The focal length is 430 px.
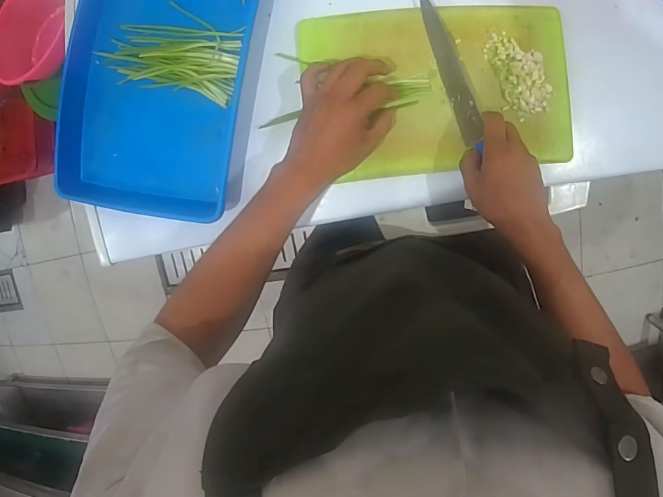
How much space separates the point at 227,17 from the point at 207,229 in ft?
0.90

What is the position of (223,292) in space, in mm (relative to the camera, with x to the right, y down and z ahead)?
(-107, 43, 413)

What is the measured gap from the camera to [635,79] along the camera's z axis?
0.44 meters

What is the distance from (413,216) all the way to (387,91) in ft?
0.58

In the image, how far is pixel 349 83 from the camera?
410mm

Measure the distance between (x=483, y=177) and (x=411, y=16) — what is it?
22.0 cm

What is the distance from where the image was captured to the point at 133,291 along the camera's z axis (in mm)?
1786

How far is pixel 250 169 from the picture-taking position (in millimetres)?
535

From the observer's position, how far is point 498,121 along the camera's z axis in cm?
42.4

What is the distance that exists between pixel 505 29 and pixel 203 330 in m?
0.48

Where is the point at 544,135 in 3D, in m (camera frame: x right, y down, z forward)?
(0.257, -0.139, 0.467)

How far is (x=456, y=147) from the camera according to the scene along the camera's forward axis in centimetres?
48.7

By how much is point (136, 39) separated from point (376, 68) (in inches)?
13.31

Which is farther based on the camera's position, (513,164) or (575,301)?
(513,164)

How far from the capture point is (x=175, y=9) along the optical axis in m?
0.49

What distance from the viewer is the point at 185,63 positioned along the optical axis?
49.0cm

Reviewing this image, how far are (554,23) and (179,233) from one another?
556mm

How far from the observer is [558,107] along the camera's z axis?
0.46 meters

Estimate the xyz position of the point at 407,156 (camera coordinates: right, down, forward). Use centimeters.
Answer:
(9.0, -11.0, 50.0)
